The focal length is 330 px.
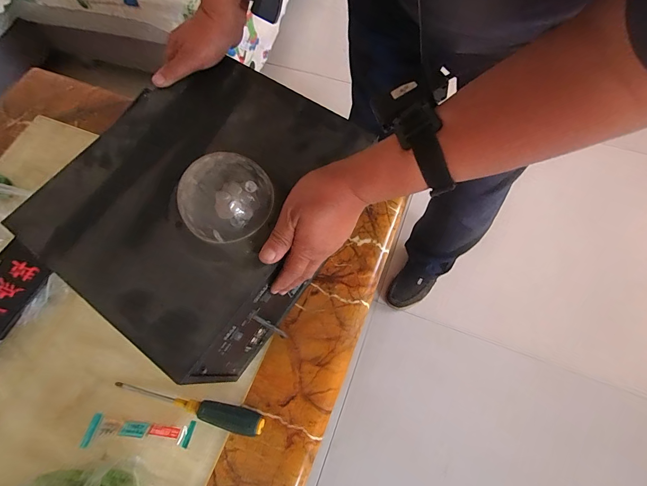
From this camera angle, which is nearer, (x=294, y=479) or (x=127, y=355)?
(x=294, y=479)

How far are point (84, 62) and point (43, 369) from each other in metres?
1.57

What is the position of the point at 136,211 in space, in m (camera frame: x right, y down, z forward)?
(-0.208, -0.035, 0.369)

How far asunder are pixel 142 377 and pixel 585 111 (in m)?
0.58

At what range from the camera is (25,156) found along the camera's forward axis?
26.14 inches

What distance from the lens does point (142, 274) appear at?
1.124 feet

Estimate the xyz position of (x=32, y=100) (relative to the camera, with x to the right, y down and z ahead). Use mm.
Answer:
(-615, -302, 699)

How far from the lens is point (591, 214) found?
1154mm

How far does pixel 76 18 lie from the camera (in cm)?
102.6

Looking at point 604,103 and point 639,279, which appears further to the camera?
point 639,279

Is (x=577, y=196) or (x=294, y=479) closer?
(x=294, y=479)

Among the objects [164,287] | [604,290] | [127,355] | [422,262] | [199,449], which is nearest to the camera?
[164,287]

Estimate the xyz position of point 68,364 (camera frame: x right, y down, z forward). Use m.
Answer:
(-0.384, 0.182, 0.498)

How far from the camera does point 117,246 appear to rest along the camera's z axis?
354 millimetres

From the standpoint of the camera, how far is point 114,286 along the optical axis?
0.34 metres

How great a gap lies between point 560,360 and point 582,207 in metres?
0.56

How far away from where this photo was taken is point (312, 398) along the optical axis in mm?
463

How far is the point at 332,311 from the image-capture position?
508 mm

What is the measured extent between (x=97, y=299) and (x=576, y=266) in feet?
4.18

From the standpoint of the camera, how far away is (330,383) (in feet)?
1.55

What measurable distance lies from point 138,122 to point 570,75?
44.6 cm

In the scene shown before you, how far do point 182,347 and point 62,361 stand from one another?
13.06 inches

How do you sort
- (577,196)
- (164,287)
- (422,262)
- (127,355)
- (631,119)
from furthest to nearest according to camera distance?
(577,196), (422,262), (127,355), (164,287), (631,119)
